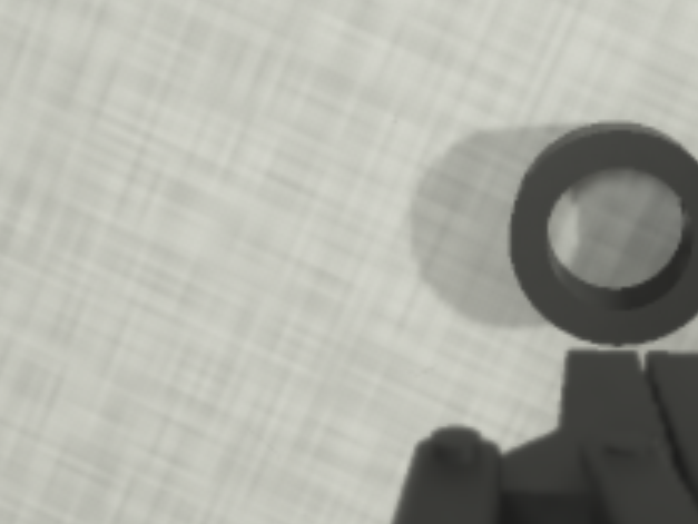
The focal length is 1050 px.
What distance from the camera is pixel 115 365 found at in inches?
10.83

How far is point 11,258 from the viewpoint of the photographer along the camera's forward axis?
27.4 centimetres

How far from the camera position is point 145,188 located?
26.3 cm

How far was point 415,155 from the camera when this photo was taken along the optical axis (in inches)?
9.75

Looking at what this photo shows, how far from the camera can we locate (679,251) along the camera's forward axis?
236 millimetres
